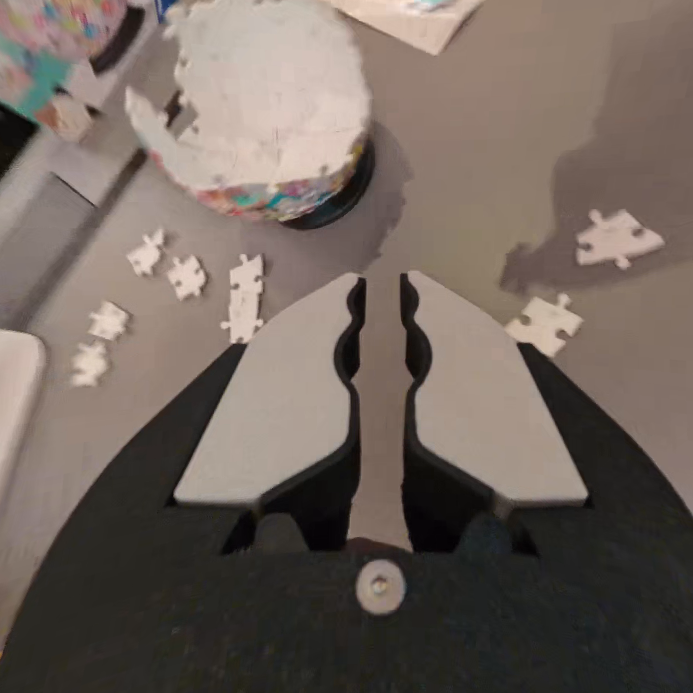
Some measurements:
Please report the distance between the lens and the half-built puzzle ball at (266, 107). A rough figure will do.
28 centimeters.

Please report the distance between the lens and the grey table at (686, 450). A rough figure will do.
17 centimeters.

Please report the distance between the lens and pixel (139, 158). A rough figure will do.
37 centimeters.

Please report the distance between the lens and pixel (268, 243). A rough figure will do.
29 centimeters.

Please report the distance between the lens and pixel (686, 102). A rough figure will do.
19 centimeters.

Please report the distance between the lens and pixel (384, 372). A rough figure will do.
24 centimeters.

